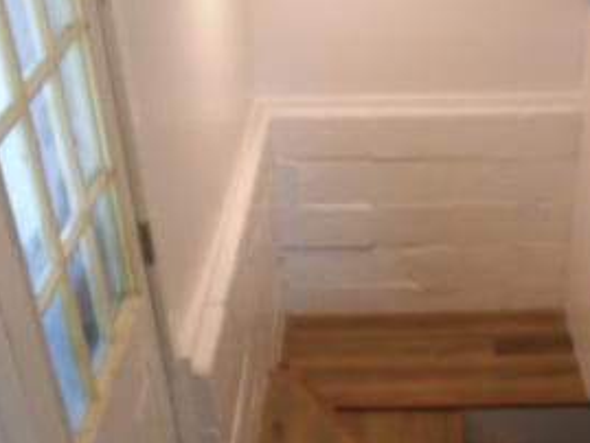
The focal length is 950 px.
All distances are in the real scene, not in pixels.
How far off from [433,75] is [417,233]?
835 mm

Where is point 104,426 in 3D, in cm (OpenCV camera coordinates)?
(-41, 44, 209)

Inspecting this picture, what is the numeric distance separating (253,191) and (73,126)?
6.51 feet

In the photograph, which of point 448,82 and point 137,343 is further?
point 448,82

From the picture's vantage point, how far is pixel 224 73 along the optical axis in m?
3.89

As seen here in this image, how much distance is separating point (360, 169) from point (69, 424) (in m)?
3.14

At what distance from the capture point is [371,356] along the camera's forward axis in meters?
4.95

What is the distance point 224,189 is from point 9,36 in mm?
2029

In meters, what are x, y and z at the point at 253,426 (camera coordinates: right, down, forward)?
(-0.16, 0.81, 3.72)

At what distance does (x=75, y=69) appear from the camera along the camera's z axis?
2153mm

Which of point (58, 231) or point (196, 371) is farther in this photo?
point (196, 371)

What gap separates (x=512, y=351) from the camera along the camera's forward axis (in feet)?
16.1

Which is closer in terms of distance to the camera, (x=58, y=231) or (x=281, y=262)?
(x=58, y=231)

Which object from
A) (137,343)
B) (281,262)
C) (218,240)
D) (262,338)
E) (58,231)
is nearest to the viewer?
(58,231)

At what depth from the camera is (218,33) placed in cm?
376

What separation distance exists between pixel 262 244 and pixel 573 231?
64.1 inches

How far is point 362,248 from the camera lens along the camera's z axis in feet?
16.5

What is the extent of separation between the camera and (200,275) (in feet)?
10.4

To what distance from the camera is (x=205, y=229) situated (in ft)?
10.9

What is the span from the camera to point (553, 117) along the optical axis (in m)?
4.56

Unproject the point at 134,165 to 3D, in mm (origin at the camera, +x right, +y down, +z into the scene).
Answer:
(-382, -131, 2398)

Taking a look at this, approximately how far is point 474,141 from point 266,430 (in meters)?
1.77

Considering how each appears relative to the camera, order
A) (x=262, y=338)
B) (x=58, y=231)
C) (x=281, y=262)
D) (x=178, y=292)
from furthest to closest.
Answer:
(x=281, y=262), (x=262, y=338), (x=178, y=292), (x=58, y=231)
